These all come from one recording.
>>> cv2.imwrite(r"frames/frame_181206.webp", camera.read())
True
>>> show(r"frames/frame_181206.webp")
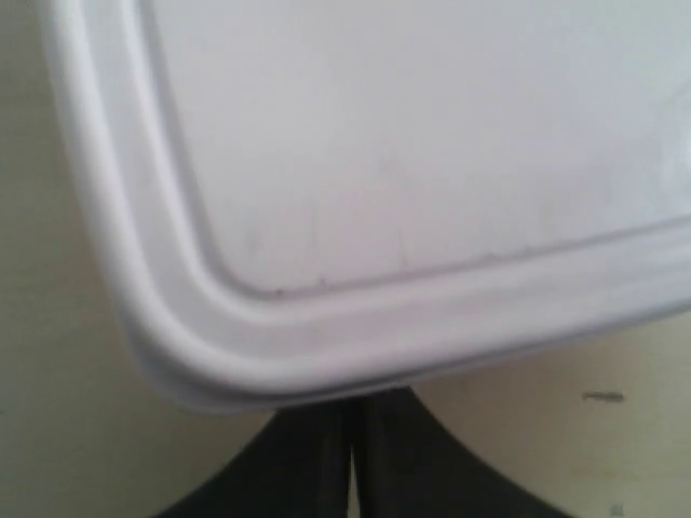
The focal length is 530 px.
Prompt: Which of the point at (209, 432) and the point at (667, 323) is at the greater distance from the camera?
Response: point at (667, 323)

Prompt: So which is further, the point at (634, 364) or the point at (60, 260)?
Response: point at (634, 364)

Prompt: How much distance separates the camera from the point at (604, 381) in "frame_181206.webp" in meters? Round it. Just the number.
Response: 0.16

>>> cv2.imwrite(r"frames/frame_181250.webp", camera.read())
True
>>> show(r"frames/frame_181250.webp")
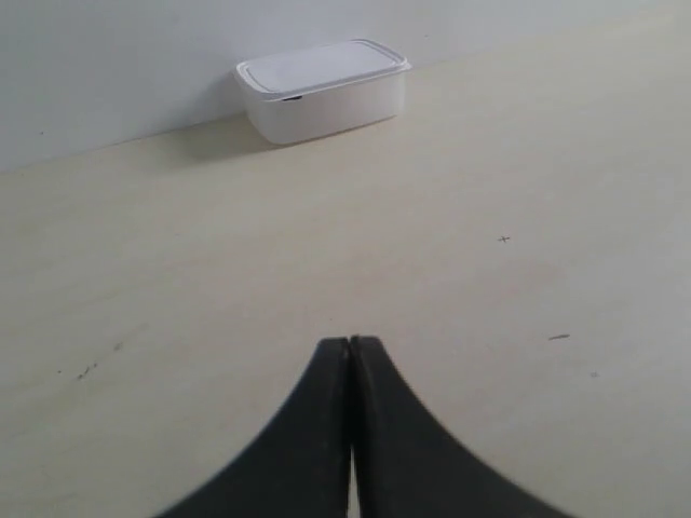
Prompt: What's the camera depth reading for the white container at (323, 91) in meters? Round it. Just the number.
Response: 0.56

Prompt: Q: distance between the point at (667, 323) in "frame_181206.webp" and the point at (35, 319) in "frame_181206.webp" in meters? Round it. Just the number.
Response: 0.18

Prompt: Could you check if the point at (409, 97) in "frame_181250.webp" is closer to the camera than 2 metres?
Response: yep

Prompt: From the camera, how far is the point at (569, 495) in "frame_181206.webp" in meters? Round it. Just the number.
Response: 0.16

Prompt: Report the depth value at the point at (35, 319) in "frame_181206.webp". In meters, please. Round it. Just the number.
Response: 0.13

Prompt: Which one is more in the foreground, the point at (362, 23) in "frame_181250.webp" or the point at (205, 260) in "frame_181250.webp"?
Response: point at (205, 260) in "frame_181250.webp"

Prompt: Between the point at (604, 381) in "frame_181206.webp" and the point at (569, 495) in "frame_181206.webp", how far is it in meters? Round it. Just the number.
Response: 0.03

